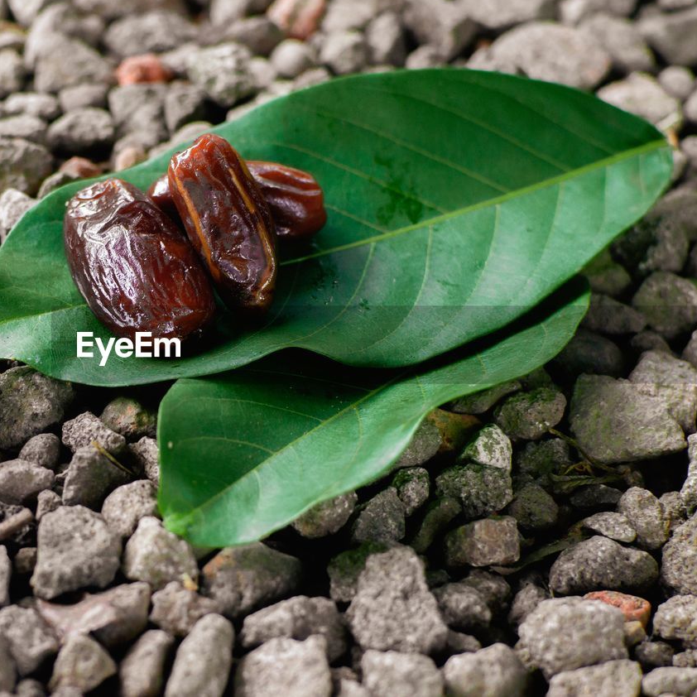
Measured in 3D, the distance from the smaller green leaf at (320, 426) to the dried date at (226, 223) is 4.8 centimeters.
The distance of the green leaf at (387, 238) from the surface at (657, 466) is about 7.5 centimeters.
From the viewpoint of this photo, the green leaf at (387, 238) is 30.9 centimeters away.
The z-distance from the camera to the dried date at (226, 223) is 29.4 centimeters.
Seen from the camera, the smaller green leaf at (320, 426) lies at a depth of 27.8 centimeters.
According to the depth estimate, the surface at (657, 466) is 30.0 centimeters from the camera.
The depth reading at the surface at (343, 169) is 31.7 centimeters.
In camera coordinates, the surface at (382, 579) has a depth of 26.4 centimeters.
